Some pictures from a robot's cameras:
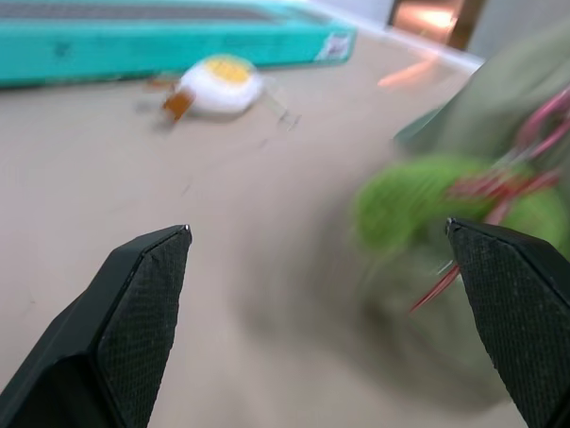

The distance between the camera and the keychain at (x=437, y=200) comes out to 13.1 centimetres.
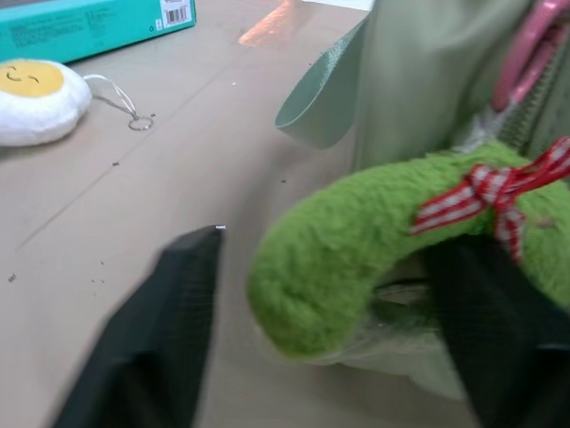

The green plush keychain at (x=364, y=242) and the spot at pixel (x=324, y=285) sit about 1.1 centimetres from each other.
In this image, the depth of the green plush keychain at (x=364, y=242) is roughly 7.3 centimetres.
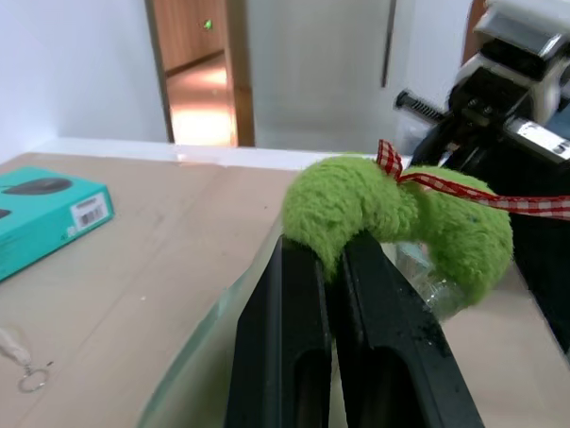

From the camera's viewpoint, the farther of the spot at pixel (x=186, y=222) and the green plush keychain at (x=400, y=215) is the spot at pixel (x=186, y=222).
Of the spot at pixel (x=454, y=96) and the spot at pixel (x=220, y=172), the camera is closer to the spot at pixel (x=454, y=96).
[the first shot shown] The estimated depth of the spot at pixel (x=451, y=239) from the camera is 10.0 centimetres.
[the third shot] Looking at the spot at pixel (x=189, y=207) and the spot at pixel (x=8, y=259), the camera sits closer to the spot at pixel (x=8, y=259).
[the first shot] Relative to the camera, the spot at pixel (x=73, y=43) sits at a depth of 35.1 centimetres.
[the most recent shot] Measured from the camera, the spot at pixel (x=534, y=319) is 32.0 centimetres away.
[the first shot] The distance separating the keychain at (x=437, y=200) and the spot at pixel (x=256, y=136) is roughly 24.1 centimetres.
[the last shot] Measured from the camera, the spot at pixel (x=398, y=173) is 9.8 centimetres away.
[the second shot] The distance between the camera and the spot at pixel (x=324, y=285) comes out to 7.3 centimetres.
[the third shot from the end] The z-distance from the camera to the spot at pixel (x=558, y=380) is 6.2 centimetres.
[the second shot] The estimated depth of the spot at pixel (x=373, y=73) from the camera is 8.7 centimetres.
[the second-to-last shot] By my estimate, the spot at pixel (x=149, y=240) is 20.6 centimetres from the camera.
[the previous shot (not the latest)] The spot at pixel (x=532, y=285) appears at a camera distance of 6.6 centimetres.
